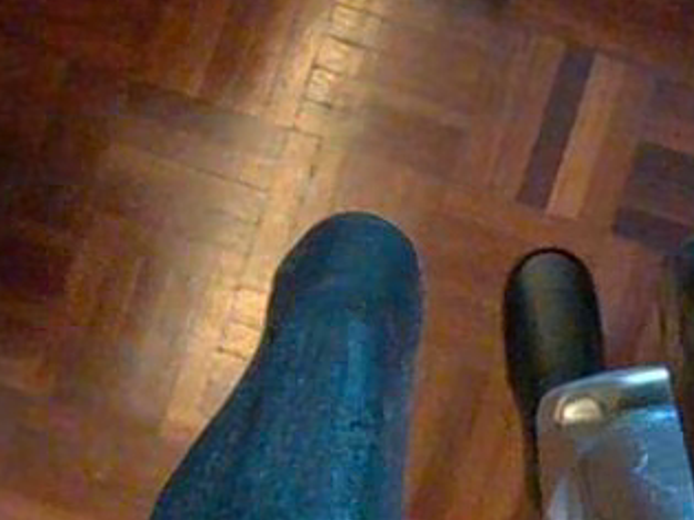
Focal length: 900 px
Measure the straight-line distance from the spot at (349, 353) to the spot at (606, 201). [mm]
621 mm
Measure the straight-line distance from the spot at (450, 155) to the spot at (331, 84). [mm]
106 mm
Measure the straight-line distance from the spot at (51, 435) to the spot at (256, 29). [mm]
354 mm
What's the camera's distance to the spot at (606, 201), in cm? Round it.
66 cm
